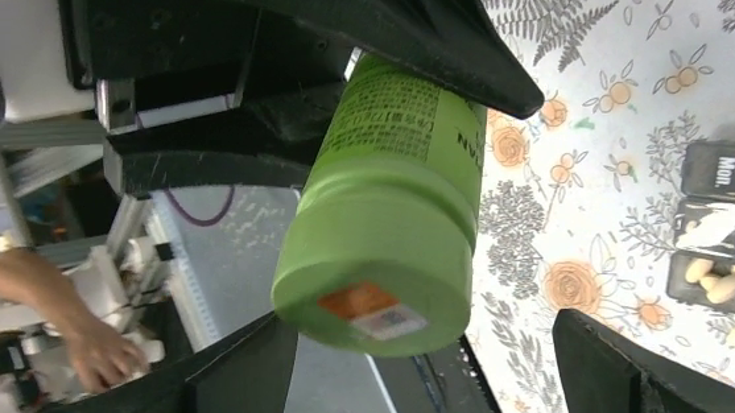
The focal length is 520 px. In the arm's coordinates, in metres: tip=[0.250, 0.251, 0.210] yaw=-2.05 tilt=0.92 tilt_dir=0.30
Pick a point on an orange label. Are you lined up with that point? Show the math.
Orange label: at (362, 300)
Spot straight below the gripper: (421, 323)
Gap right in the picture ≈ 0.005 m (measured parallel to the ground, though from here the point appears left of the landing spot)
Gap up in the picture ≈ 0.016 m
Picture right, in the arm's axes = (cos(yaw), sin(yaw)) = (cos(-2.05), sin(-2.05)) = (-0.461, -0.887)
Picture up, in the arm's axes = (-sin(yaw), cos(yaw)) = (0.887, -0.461)
Move = gap right × picture right + gap up × picture up = 0.005 × (-0.461, -0.887) + 0.016 × (0.887, -0.461) = (0.012, -0.012) m
Target = tip + move = (0.250, 0.251) + (0.012, -0.012) = (0.262, 0.239) m
Distance to move = √(0.012² + (-0.012)²) = 0.017 m
Lined up (within 0.02 m)? 0.017 < 0.02, so yes
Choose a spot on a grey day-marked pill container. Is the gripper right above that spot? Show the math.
Grey day-marked pill container: at (722, 170)
Spot straight below the gripper: (421, 323)
Gap right in the picture ≈ 0.031 m
Gap up in the picture ≈ 0.031 m
Picture right, in the arm's axes = (cos(yaw), sin(yaw)) = (cos(-2.05), sin(-2.05)) = (-0.461, -0.887)
Picture up, in the arm's axes = (-sin(yaw), cos(yaw)) = (0.887, -0.461)
Move = gap right × picture right + gap up × picture up = 0.031 × (-0.461, -0.887) + 0.031 × (0.887, -0.461) = (0.013, -0.042) m
Target = tip + move = (0.250, 0.251) + (0.013, -0.042) = (0.263, 0.209) m
Distance to move = √(0.013² + (-0.042)²) = 0.044 m
Lined up (within 0.02 m)? 0.044 ≥ 0.02, so no
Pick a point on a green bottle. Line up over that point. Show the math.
Green bottle: at (374, 271)
Spot straight below the gripper: (421, 323)
Gap right in the picture ≈ 0.012 m (measured parallel to the ground, though from here the point appears left of the landing spot)
Gap up in the picture ≈ 0.025 m
Picture right, in the arm's axes = (cos(yaw), sin(yaw)) = (cos(-2.05), sin(-2.05)) = (-0.461, -0.887)
Picture up, in the arm's axes = (-sin(yaw), cos(yaw)) = (0.887, -0.461)
Move = gap right × picture right + gap up × picture up = 0.012 × (-0.461, -0.887) + 0.025 × (0.887, -0.461) = (0.017, -0.022) m
Target = tip + move = (0.250, 0.251) + (0.017, -0.022) = (0.267, 0.229) m
Distance to move = √(0.017² + (-0.022)²) = 0.028 m
Lined up already (within 0.02 m)? 0.028 ≥ 0.02, so no
